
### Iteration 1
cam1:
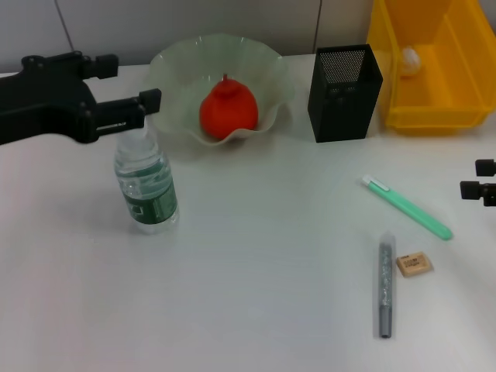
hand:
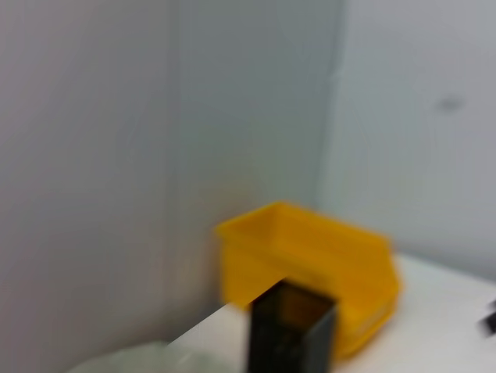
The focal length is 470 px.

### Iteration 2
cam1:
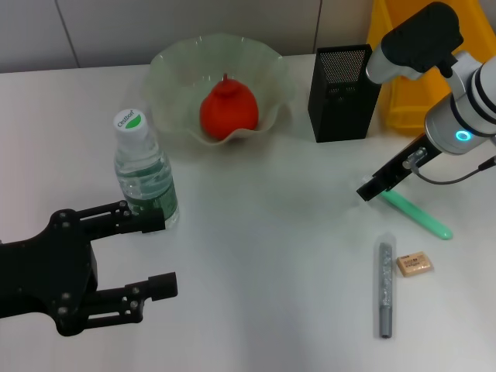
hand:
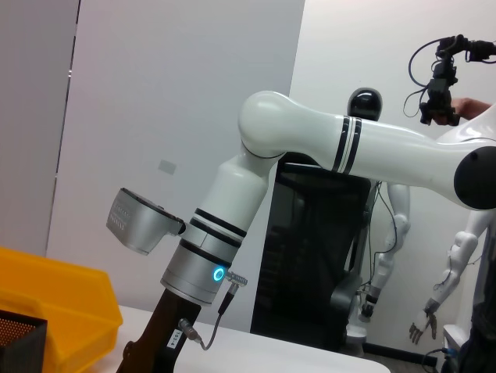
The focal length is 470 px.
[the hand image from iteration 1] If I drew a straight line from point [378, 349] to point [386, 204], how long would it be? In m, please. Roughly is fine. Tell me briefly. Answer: roughly 0.33 metres
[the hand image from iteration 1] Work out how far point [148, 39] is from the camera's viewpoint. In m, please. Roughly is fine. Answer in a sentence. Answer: The camera is 0.49 metres from point [148, 39].
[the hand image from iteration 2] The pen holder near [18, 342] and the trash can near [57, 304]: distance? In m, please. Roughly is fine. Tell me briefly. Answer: Just about 0.22 metres.
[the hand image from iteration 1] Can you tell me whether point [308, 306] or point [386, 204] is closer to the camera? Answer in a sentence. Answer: Point [308, 306] is the nearer one.
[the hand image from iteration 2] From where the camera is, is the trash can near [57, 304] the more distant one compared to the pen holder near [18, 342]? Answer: Yes
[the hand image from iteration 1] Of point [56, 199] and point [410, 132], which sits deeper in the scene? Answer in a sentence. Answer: The more distant is point [410, 132].
